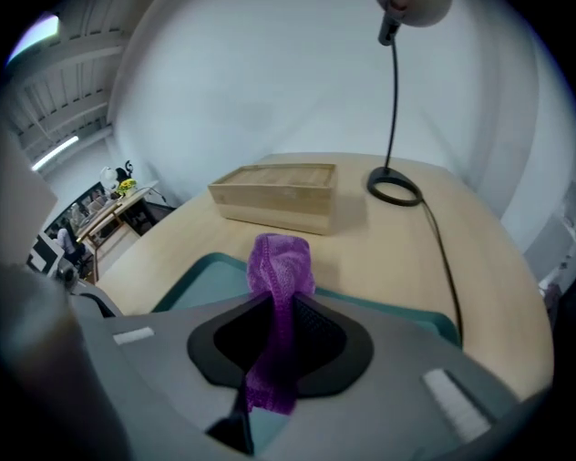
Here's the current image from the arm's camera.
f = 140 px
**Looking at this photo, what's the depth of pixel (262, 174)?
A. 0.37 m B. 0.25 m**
B.

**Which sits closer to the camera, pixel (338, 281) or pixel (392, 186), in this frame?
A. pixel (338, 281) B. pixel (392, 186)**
A.

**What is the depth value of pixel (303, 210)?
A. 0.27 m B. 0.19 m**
B.

